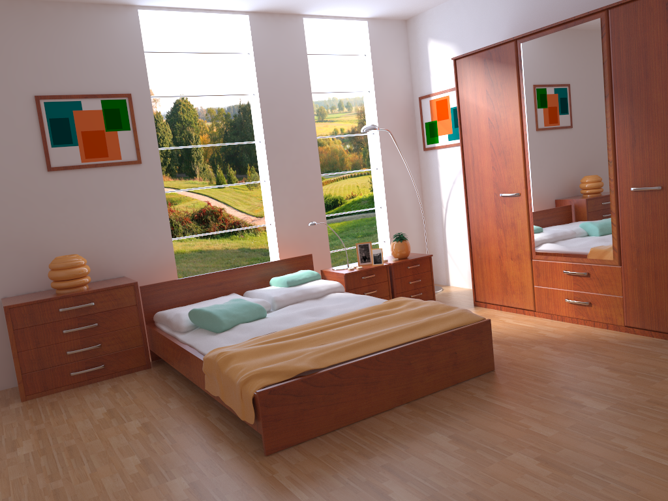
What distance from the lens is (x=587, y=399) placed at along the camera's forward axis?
274 cm

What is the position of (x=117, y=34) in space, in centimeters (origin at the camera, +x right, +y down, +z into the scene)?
(-158, -158, 422)

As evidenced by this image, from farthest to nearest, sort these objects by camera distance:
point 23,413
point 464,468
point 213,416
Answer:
point 23,413 → point 213,416 → point 464,468

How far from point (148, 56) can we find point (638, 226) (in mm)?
5228

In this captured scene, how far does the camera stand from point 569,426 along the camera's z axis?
2491mm

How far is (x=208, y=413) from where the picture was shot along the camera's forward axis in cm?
310

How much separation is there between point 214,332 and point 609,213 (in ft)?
8.41

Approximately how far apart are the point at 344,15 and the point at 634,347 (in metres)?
3.63

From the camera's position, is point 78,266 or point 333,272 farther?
point 333,272

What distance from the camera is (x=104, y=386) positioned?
3.77 meters

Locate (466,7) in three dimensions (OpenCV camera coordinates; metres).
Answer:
(1.13, -2.07, 4.92)

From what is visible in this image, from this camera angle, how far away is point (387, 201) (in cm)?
557

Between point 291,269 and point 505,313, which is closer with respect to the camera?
point 505,313

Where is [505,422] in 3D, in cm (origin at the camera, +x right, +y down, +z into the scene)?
(77, 77, 260)

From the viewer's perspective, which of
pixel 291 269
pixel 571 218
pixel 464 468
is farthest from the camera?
pixel 291 269

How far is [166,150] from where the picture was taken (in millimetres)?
6513

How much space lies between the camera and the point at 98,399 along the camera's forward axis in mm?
3531

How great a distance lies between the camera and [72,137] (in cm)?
409

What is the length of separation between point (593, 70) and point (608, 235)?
3.35 ft

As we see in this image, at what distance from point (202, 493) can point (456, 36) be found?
428 cm

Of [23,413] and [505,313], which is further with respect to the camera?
[505,313]

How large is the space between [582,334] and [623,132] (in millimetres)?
1280

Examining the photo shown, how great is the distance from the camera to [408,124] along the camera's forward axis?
18.6 ft
